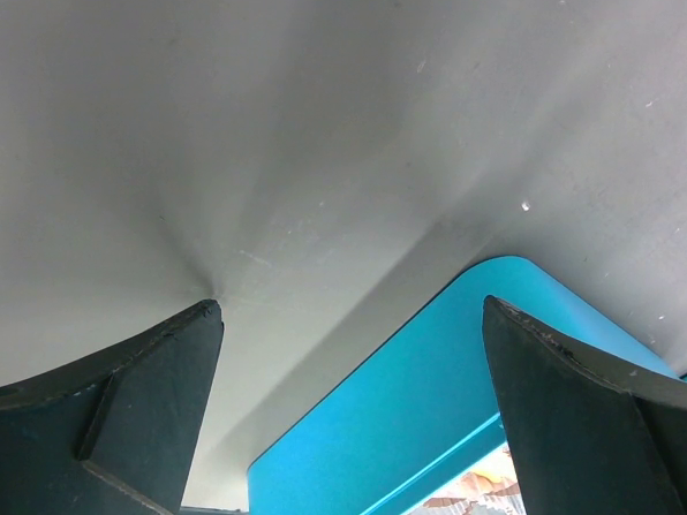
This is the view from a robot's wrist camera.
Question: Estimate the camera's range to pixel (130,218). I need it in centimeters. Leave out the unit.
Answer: 12.6

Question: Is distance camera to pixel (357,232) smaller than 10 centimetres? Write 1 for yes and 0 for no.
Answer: 0

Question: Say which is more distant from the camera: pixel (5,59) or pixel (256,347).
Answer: pixel (256,347)

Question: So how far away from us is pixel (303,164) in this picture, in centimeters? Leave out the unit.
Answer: 12.8

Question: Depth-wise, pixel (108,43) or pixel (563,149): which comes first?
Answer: pixel (108,43)

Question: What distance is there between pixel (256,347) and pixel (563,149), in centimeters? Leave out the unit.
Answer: 12.9

